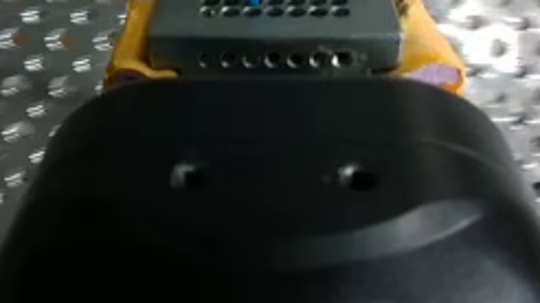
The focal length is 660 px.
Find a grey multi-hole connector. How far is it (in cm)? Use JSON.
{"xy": [321, 29], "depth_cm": 11.2}
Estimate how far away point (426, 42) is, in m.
0.115
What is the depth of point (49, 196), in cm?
7.4
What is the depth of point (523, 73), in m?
0.272
